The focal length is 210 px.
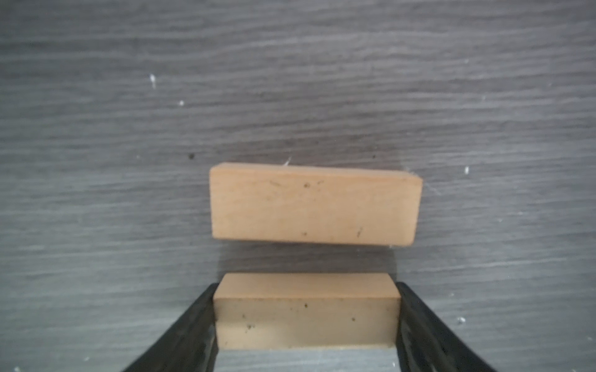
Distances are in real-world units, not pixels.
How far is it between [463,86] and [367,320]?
92mm

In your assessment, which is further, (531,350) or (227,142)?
(531,350)

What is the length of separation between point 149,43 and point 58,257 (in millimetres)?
96

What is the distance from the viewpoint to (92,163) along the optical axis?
3.34 inches

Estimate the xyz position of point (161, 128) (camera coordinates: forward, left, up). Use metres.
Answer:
(0.083, 0.057, 0.019)

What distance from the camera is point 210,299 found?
8.2cm

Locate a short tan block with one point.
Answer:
(306, 311)

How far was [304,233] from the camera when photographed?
2.92 inches

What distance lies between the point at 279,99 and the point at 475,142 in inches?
3.19

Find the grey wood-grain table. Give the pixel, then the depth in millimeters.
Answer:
(129,129), 83 millimeters

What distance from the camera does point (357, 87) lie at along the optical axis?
81mm

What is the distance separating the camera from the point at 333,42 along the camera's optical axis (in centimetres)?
7.8

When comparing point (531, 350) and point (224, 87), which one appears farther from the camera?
point (531, 350)

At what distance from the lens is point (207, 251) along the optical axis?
0.093 meters

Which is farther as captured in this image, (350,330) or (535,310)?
(535,310)

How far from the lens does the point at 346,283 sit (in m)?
0.087

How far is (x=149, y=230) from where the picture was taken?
0.297 feet

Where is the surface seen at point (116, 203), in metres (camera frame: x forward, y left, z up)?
(0.088, 0.079, -0.010)

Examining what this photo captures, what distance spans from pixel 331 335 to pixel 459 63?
10.9 cm
